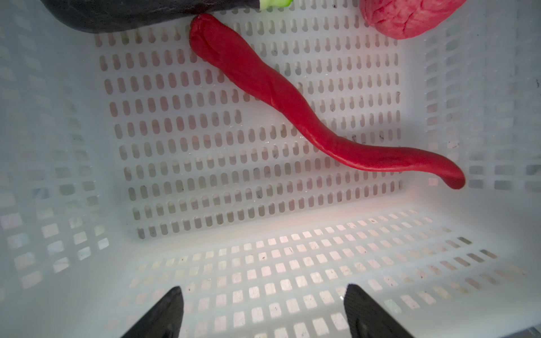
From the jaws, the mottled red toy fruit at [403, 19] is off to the right as seen in the photo.
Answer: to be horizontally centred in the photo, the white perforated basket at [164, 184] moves right.
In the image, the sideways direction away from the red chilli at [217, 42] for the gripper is right.
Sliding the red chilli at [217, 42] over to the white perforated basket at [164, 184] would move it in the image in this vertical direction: down.
